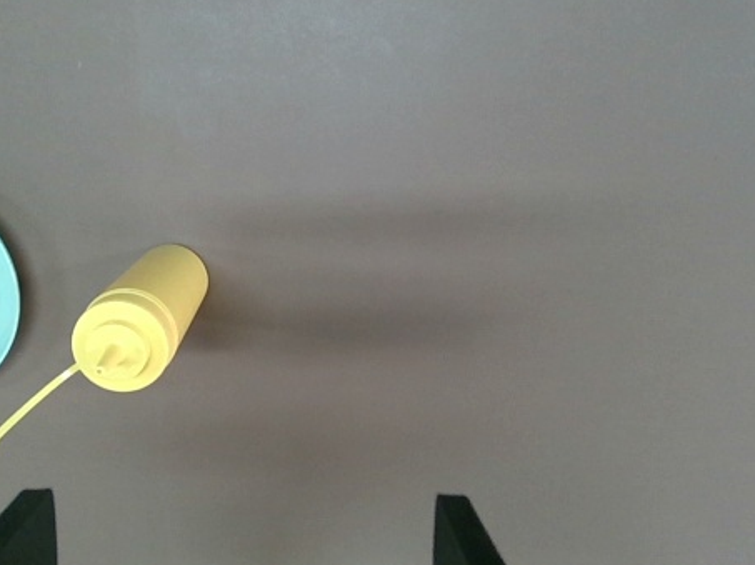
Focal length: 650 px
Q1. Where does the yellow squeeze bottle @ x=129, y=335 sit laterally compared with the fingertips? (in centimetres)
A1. 8.7 centimetres left

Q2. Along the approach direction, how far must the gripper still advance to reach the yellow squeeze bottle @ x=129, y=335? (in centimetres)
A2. Roughly 22.8 centimetres

